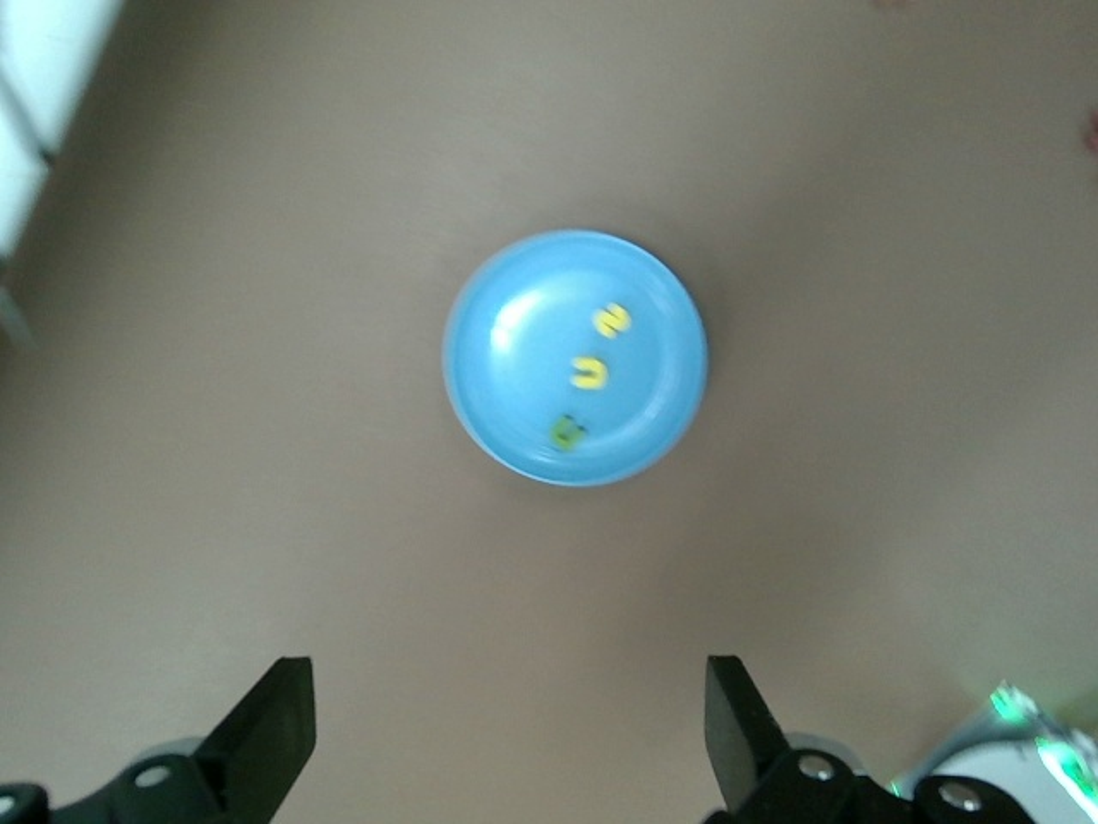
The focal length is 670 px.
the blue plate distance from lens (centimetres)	52
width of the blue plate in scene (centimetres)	20
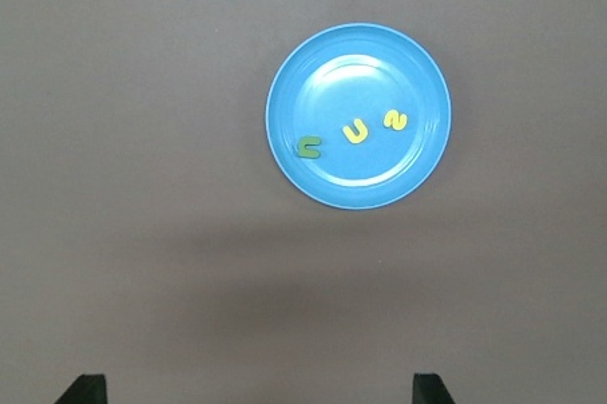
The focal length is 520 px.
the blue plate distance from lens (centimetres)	57
